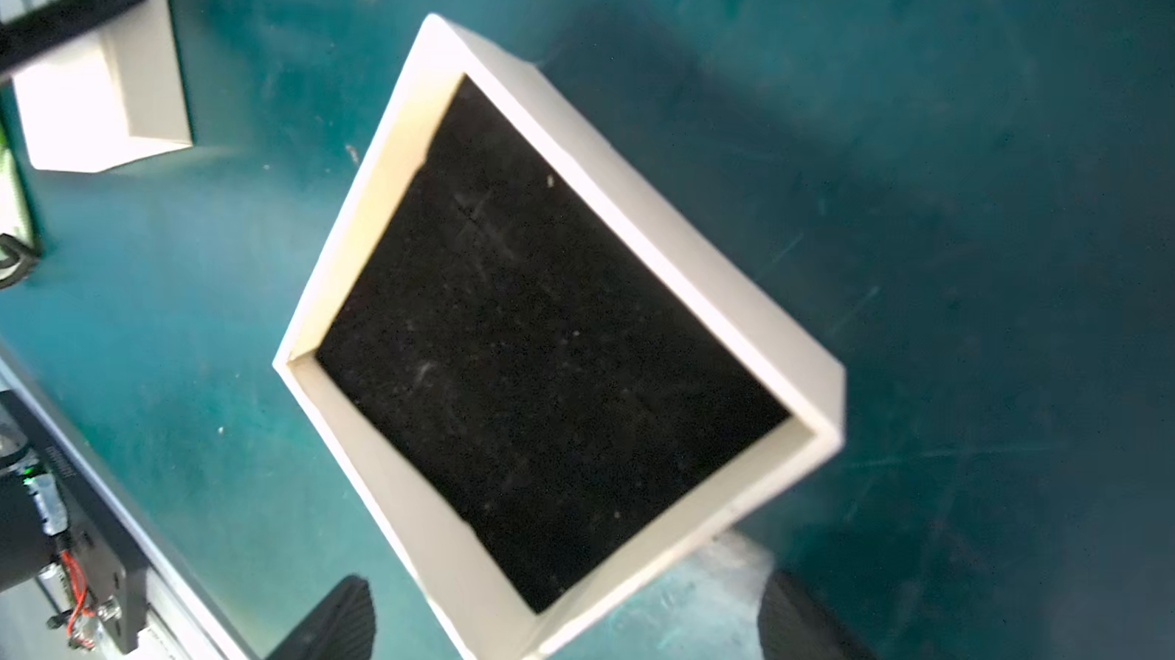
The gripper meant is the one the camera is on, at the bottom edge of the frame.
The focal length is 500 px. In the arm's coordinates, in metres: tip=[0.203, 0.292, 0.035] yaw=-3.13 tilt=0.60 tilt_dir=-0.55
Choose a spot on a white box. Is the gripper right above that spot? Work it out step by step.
White box: at (533, 109)
Going straight down, the gripper lands at: (562, 610)
Offset right in the picture ≈ -0.007 m
Offset up in the picture ≈ 0.088 m
Picture right, in the arm's axes = (cos(yaw), sin(yaw)) = (cos(-3.13), sin(-3.13)) = (-1.000, -0.012)
Picture up, in the arm's axes = (-sin(yaw), cos(yaw)) = (0.012, -1.000)
Move = offset right * picture right + offset up * picture up = -0.007 * (-1.000, -0.012) + 0.088 * (0.012, -1.000) = (0.008, -0.088) m
Goal = tip + move = (0.203, 0.292) + (0.008, -0.088) = (0.211, 0.204) m
Length of the move = sqrt(0.008^2 + (-0.088)^2) = 0.088 m
Lined up (within 0.02 m)? 0.088 >= 0.02, so no
